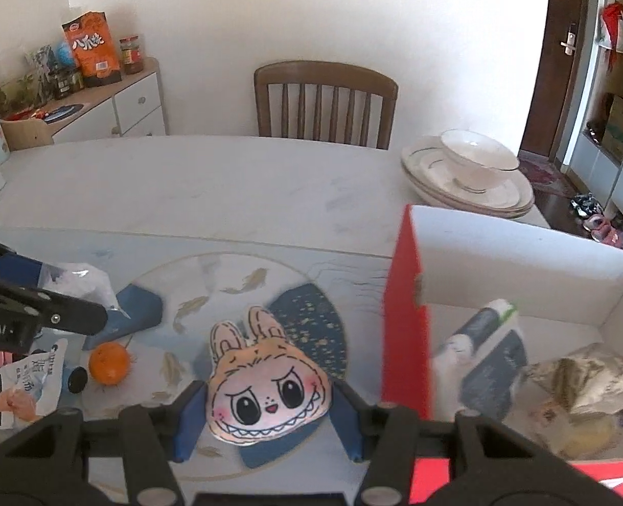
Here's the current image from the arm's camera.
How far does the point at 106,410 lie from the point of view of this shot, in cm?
25.7 centimeters
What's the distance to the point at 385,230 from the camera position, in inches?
18.1 inches
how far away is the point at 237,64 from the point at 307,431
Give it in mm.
1207 millimeters
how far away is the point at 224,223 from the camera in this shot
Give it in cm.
45.7 centimeters
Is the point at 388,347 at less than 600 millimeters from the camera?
yes
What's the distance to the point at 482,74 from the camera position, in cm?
106.9 centimeters
